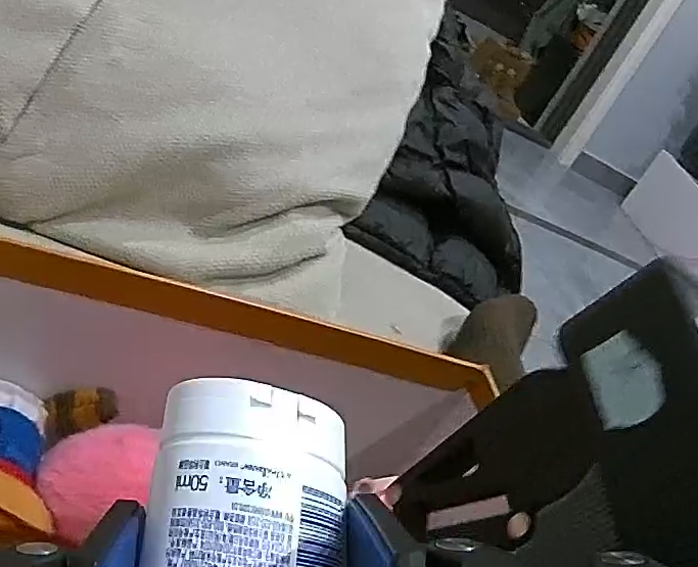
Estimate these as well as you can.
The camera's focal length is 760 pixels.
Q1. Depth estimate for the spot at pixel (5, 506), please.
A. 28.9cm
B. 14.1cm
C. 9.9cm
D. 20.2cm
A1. D. 20.2cm

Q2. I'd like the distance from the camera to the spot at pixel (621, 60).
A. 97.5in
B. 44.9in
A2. A. 97.5in

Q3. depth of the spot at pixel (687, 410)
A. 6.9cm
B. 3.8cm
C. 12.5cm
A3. C. 12.5cm

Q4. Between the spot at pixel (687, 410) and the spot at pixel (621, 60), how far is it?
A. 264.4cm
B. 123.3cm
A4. A. 264.4cm

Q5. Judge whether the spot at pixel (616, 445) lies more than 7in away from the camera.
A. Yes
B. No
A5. B. No

